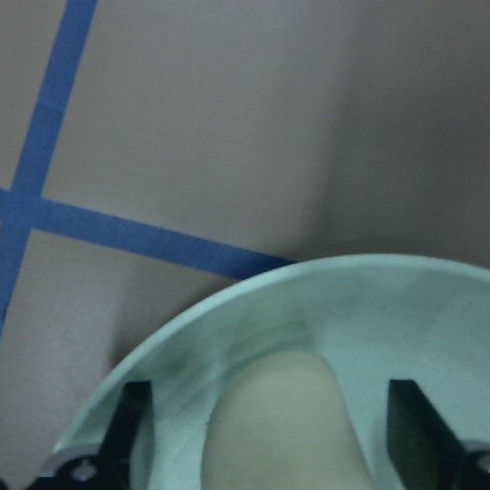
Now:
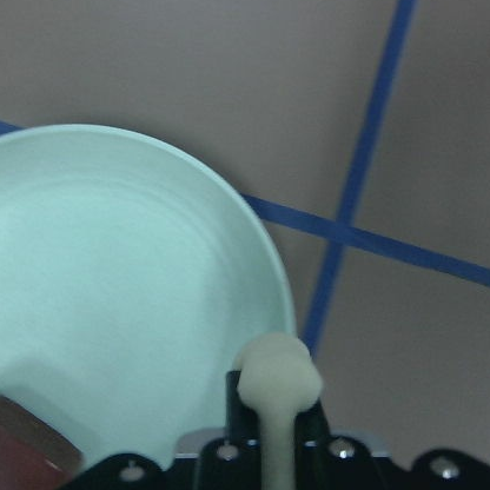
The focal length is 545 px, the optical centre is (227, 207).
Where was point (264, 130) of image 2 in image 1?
out of view
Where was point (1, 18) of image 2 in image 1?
[197, 80]
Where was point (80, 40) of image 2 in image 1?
[316, 105]
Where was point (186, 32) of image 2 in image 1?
[475, 80]
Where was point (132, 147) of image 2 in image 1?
[446, 284]
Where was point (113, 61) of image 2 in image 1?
[368, 134]
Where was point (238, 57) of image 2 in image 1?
out of view
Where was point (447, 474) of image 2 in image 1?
on the gripper
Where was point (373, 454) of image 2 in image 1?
on the gripper
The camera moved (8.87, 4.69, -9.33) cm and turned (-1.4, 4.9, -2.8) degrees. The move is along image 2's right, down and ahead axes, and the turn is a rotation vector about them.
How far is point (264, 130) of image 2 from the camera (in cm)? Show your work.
In image 1: out of view, so can't triangulate
Depth by eye ≈ 27.9 cm
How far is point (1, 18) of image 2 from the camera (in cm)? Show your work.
In image 1: (197, 80)
Lens distortion: small
Corrected for the turn = (197, 80) rotated by (1.4, -4.9, 2.8) degrees = (156, 62)
Parallax in x = 156 − 1 = 155 px
Pixels from centre = 156 − 227 = -71 px
Depth = (focal length × move right − pixels from centre × move ahead) ÷ parallax = (545 × 8.87 − (-71) × (-9.33)) ÷ 155 = (4834.15 − 662.43) ÷ 155 = 4171.72 ÷ 155 = 26.9 cm
